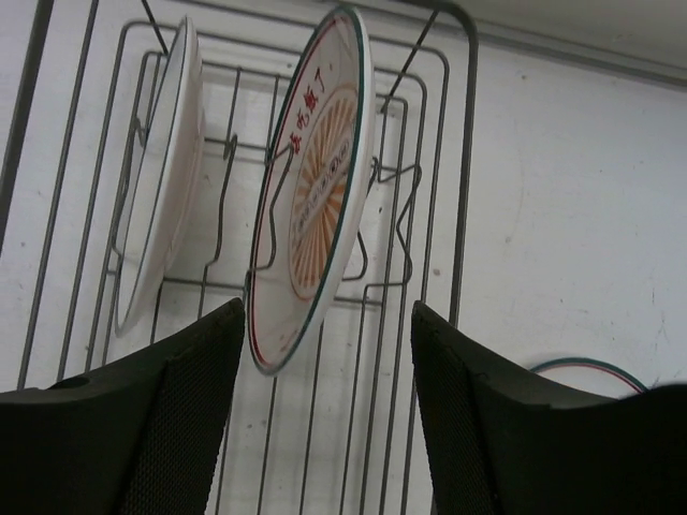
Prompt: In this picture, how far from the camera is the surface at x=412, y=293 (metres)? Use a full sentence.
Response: The surface at x=412, y=293 is at a depth of 0.357 metres.

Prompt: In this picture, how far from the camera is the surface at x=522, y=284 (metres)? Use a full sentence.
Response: The surface at x=522, y=284 is at a depth of 0.373 metres.

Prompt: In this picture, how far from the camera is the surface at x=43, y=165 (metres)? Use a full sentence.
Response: The surface at x=43, y=165 is at a depth of 0.321 metres.

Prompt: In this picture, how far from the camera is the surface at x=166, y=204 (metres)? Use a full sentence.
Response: The surface at x=166, y=204 is at a depth of 0.171 metres.

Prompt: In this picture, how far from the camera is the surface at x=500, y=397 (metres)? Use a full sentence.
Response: The surface at x=500, y=397 is at a depth of 0.068 metres.

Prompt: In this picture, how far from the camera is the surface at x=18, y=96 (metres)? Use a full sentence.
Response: The surface at x=18, y=96 is at a depth of 0.323 metres.

